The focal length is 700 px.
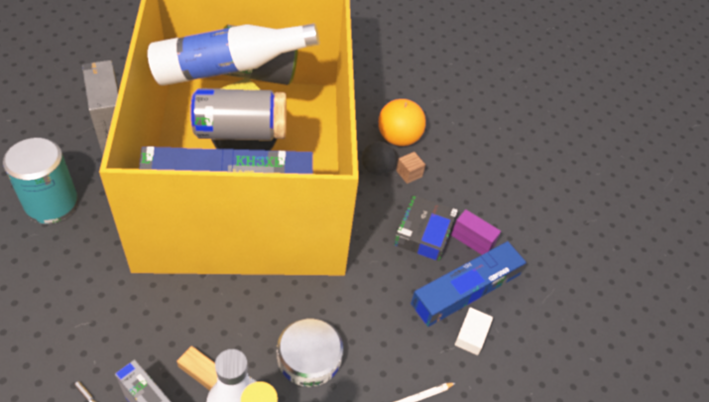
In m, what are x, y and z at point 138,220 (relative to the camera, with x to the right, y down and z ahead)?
(-0.273, 0.025, 0.894)

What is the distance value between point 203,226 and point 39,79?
0.509m

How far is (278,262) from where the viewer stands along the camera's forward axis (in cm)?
98.3

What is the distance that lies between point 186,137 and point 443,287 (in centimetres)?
48.8

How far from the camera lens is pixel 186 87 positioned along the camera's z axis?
121.8 centimetres

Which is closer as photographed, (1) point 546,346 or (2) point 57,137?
(1) point 546,346

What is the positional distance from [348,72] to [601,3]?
791 millimetres

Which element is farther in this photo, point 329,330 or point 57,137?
point 57,137

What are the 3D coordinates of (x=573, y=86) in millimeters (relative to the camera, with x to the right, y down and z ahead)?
(415, -216, 1312)

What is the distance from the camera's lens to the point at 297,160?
3.048 ft

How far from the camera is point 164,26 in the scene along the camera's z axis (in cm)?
114.0

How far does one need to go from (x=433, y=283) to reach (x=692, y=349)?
0.386m

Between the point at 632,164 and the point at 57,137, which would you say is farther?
the point at 632,164

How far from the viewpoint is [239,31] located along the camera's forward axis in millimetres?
955

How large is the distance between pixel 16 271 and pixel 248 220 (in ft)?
1.132

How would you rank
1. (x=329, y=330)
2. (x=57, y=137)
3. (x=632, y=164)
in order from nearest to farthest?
(x=329, y=330), (x=57, y=137), (x=632, y=164)

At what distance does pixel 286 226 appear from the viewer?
36.05 inches

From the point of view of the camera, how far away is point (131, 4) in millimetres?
1345

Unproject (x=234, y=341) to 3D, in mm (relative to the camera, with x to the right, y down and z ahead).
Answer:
(-160, 188, 939)

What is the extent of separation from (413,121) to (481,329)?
1.180 ft

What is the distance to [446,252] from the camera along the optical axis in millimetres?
1056

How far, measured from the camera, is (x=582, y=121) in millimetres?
1257

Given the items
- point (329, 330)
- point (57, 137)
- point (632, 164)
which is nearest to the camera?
point (329, 330)
